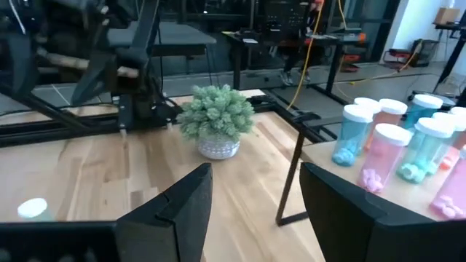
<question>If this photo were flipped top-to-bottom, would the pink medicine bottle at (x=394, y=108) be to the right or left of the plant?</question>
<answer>Right.</answer>
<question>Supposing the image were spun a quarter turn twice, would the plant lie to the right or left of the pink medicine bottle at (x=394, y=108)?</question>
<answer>Right.</answer>
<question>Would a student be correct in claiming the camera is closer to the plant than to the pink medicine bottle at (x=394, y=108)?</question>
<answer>No.</answer>
